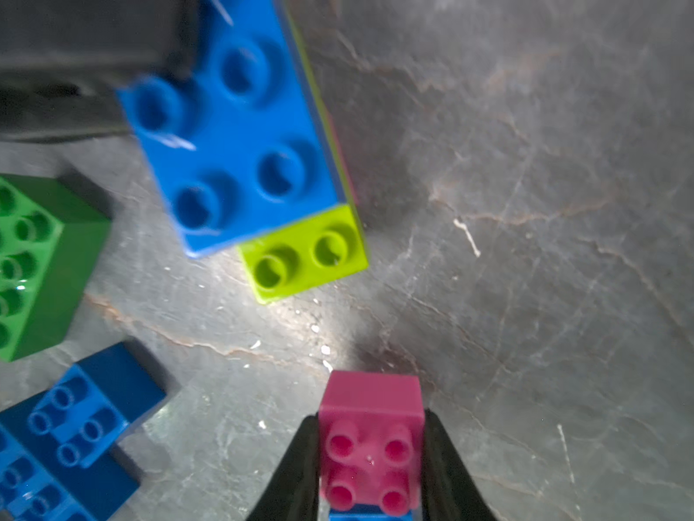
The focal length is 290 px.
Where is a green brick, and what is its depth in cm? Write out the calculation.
Position in the image: (315, 252)
Endpoints: (248, 277), (361, 233)
Size in pixels = √((361 − 248)² + (277 − 233)²) = 121 px
Real size ≈ 3.0 cm
Depth = focal length × real size / size in pixels = 290 × 3.0 / 121 = 7.2 cm
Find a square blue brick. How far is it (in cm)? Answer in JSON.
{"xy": [227, 129], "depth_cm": 5.2}
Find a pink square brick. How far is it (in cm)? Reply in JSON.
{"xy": [370, 406], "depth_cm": 8.7}
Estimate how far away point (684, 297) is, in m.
0.102
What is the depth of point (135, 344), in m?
0.132
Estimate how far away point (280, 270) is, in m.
0.075
